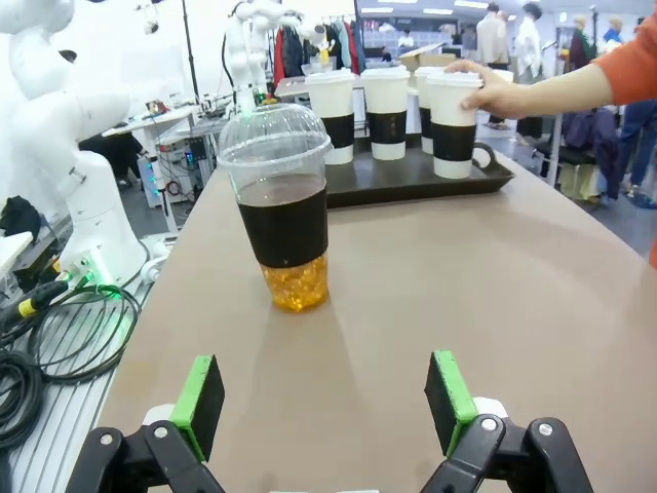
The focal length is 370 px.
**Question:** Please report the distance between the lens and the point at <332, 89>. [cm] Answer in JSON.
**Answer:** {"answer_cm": 58.7}

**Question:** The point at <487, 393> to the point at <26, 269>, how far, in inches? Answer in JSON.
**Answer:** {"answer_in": 35.6}

